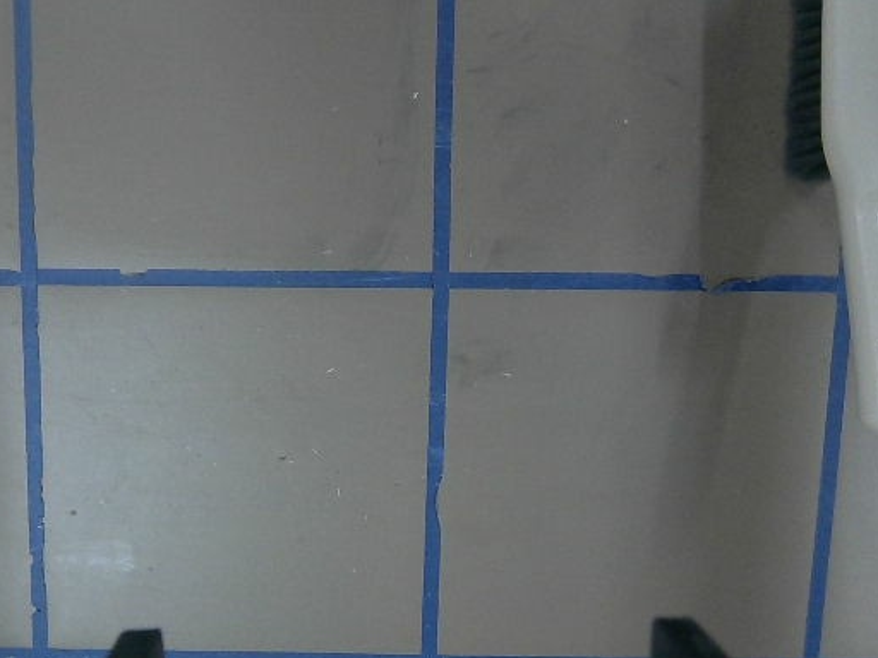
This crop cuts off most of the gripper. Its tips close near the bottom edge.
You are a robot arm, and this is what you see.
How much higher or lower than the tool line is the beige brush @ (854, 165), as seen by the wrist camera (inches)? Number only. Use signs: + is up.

5.1

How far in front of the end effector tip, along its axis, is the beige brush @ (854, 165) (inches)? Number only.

10.4

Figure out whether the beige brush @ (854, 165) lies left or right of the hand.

right

